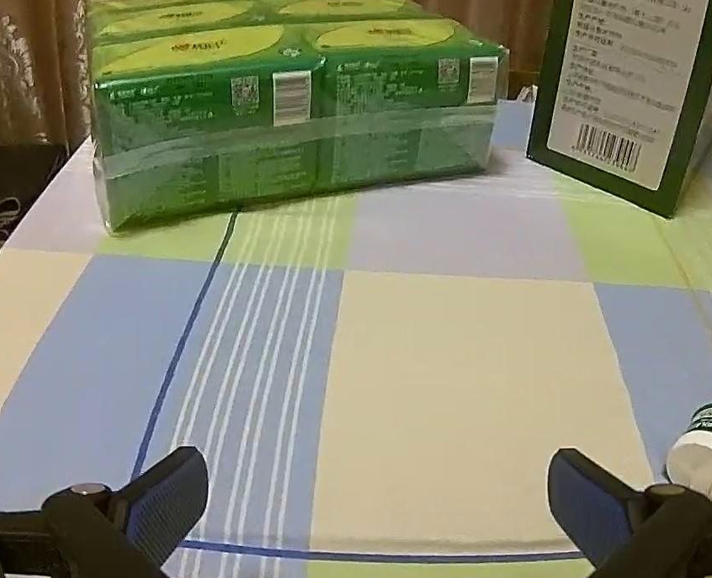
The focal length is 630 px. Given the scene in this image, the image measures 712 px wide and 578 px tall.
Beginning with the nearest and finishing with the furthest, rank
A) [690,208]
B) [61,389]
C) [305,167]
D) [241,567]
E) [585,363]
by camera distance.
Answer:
[241,567] < [61,389] < [585,363] < [305,167] < [690,208]

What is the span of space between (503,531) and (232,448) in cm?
11.3

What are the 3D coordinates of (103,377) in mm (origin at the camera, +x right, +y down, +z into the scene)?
(-117, 40, 273)

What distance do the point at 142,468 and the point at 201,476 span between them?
119 millimetres

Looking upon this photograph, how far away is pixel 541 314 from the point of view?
0.33m

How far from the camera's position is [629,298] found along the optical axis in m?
0.34

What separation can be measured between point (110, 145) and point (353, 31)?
175 mm

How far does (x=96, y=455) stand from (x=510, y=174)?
0.34 m

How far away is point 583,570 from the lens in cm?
21.0

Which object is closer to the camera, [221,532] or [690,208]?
[221,532]

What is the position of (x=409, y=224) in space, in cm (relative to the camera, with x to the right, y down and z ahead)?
(3.3, -4.0, 38.6)

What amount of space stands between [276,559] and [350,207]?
0.789 ft

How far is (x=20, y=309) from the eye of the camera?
0.30m

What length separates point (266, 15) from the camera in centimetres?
41.3

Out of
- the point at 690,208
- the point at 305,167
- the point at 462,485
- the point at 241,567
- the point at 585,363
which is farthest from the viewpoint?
the point at 690,208

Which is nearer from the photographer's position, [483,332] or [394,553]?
[394,553]

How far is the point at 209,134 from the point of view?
0.34 meters

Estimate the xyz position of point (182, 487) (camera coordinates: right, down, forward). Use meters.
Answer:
(-0.037, 0.041, 0.123)

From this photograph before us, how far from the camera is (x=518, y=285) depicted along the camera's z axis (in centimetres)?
34.5

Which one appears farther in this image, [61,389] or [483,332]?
[483,332]

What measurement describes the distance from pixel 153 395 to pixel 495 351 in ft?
0.54

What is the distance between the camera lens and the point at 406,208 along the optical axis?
400 mm

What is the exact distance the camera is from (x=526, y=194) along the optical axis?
42.7 cm
